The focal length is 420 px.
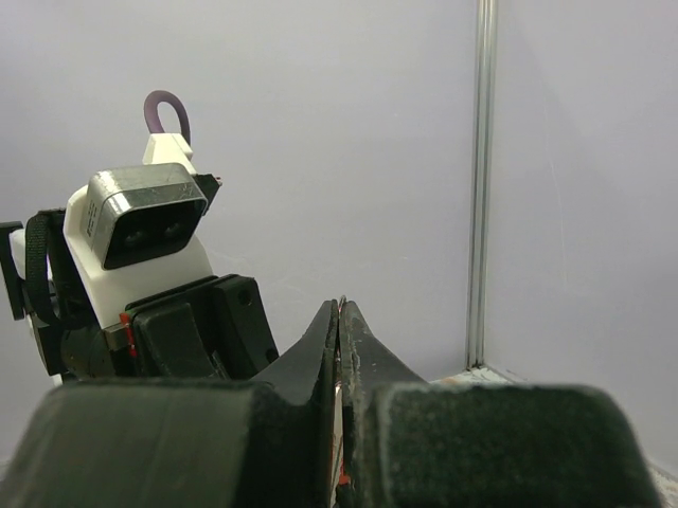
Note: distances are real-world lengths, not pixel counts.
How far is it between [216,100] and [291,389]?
2.468ft

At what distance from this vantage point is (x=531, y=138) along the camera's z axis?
0.84 m

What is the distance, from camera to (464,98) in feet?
3.02

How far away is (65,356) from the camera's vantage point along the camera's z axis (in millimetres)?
259

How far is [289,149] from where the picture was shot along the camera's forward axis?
0.79m

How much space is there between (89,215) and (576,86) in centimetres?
82.7

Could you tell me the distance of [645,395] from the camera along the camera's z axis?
26.42 inches

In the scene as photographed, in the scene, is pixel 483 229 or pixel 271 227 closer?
pixel 271 227

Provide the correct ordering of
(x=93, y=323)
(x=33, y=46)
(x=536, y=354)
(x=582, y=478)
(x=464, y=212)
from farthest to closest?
(x=464, y=212) → (x=536, y=354) → (x=33, y=46) → (x=93, y=323) → (x=582, y=478)

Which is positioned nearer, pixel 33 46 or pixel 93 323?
pixel 93 323

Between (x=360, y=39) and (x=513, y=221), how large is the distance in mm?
494

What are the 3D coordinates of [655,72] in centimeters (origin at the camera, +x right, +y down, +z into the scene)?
(47.3, -28.2, 62.0)

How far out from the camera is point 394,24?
2.723 feet

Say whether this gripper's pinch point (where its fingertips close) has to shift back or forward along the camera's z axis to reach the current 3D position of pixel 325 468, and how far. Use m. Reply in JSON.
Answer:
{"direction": "back", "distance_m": 0.086}

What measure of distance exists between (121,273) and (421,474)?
186mm

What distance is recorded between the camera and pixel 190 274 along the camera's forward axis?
0.21 m

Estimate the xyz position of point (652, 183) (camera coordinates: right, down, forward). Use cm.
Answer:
(47.8, -11.6, 63.3)

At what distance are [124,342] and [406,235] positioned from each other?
788 mm

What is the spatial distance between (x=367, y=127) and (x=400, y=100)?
3.87 inches

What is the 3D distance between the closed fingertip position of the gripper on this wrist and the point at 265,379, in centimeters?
7.0

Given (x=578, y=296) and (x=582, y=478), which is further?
(x=578, y=296)

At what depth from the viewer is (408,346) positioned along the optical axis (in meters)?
0.98

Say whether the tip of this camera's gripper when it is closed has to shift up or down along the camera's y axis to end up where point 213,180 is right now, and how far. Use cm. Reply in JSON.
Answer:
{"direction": "up", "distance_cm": 5.6}

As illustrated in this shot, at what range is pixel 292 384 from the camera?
0.08m

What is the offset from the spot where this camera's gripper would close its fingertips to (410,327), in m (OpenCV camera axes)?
(0.159, 0.142, 0.822)

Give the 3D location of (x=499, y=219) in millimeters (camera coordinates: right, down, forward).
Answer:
(355, -89, 937)

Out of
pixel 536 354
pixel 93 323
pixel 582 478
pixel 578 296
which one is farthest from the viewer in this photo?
pixel 536 354
